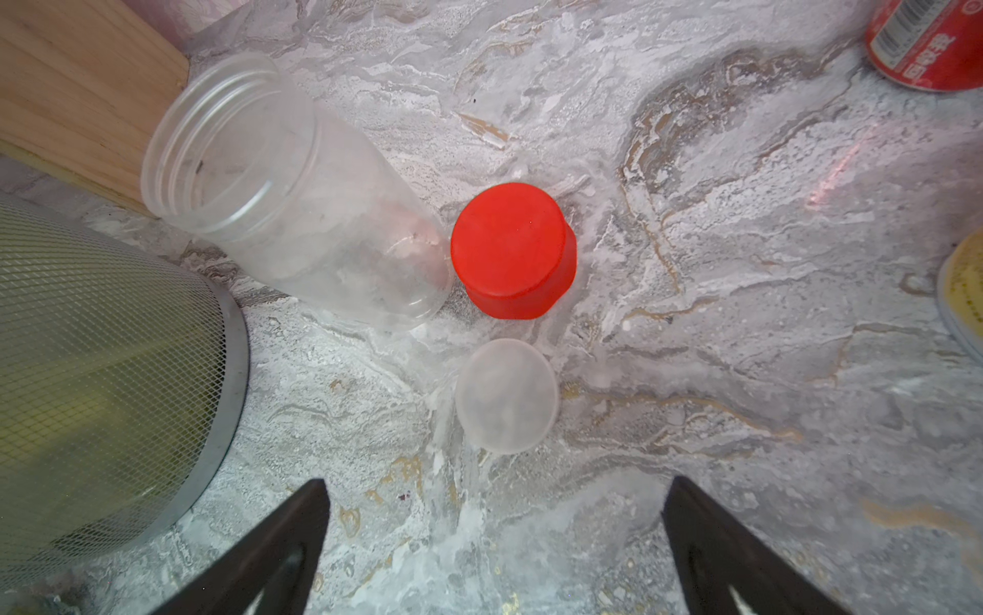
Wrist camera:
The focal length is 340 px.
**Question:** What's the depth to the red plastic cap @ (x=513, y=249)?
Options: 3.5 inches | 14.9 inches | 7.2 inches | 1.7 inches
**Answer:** 7.2 inches

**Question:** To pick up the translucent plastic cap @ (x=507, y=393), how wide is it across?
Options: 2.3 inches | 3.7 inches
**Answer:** 2.3 inches

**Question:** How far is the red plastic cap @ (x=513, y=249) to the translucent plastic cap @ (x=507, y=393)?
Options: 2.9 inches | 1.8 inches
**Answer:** 2.9 inches

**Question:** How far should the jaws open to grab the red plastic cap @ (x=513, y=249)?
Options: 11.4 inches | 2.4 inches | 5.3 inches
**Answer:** 2.4 inches

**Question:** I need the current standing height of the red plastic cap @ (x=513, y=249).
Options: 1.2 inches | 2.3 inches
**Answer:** 1.2 inches

